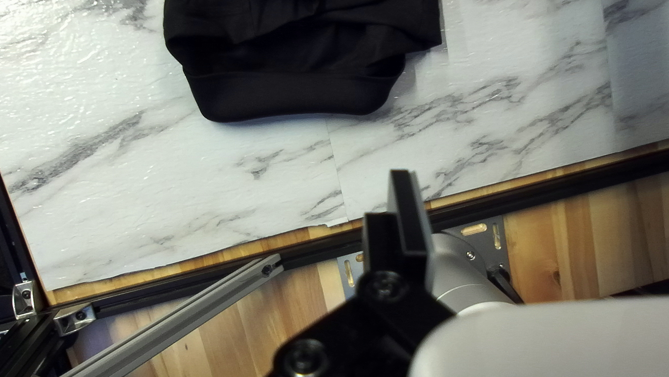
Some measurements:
<question>What's the distance to the spot at pixel (647,34) from the camera position?</question>
<answer>Roughly 560 mm.</answer>
<question>How far is the spot at pixel (572,194) from me, looking through this camera?</question>
<answer>It's about 578 mm away.</answer>
<question>Depth reading at the spot at pixel (444,210)?</question>
<answer>568 mm or so.</answer>
<question>How far into the scene is the marble-patterned tabletop at pixel (101,160), counting from the camera?</question>
<answer>Maybe 508 mm.</answer>
<question>What's the distance from my viewpoint to the wooden ledge at pixel (562,245)?</question>
<answer>Maybe 601 mm.</answer>
<question>What's the camera depth reading for the rumpled black garment at pixel (303,18)?</question>
<answer>It's roughly 478 mm from the lens.</answer>
<question>What's the spatial distance between the rumpled black garment at pixel (303,18) and the wooden ledge at pixel (562,245)?</question>
<answer>Estimated: 379 mm.</answer>
<question>Give me the range from the camera to the silver strut at pixel (131,351).</question>
<answer>Depth: 422 mm.</answer>
